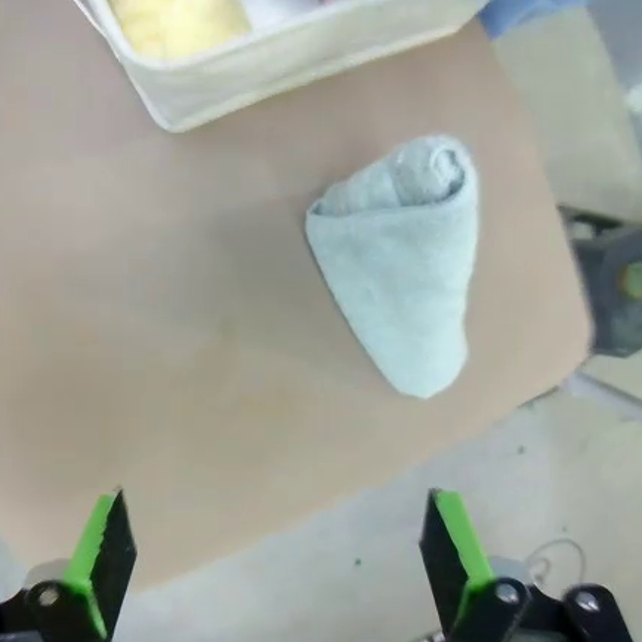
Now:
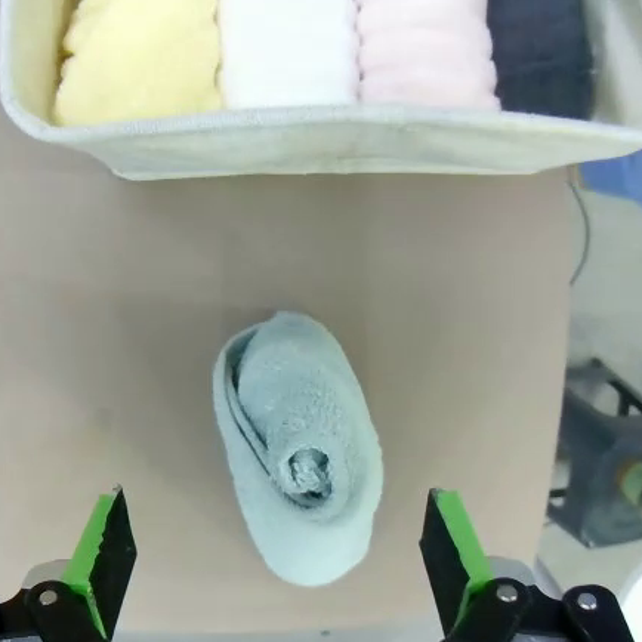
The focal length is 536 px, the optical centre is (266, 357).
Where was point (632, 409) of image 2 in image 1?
[605, 231]
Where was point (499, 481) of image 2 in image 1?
[532, 259]
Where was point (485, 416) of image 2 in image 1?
[500, 212]
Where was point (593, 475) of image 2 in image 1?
[600, 291]
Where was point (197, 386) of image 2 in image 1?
[289, 267]
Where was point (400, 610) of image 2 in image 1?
[508, 399]
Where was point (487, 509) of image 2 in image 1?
[534, 285]
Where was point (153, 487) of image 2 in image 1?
[283, 368]
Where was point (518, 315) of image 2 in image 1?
[489, 131]
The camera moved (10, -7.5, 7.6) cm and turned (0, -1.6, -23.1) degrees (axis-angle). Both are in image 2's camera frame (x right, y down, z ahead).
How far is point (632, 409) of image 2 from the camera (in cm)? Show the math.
Match in image 1: (605, 231)
Lens distortion: too large to triangulate
Estimated depth: about 112.5 cm
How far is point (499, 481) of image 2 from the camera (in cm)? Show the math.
Match in image 1: (532, 259)
Lens distortion: too large to triangulate
Estimated depth: about 36.0 cm
